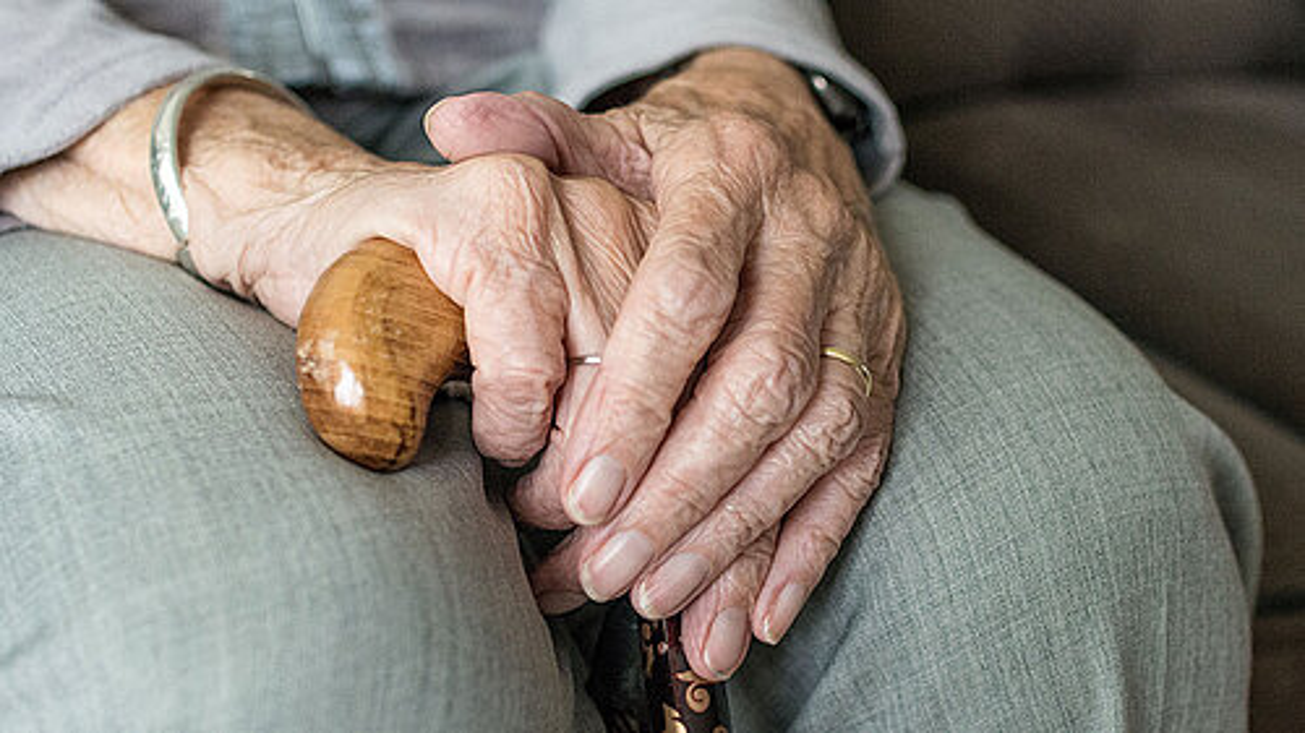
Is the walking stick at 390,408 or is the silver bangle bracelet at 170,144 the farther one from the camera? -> the silver bangle bracelet
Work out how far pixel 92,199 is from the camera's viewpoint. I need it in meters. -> 0.563 m
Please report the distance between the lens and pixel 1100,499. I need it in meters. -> 0.528 m
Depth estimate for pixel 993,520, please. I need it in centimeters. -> 52.0 cm
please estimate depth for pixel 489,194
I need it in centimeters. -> 49.1 cm
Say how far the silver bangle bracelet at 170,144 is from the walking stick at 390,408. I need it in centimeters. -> 14.8 cm
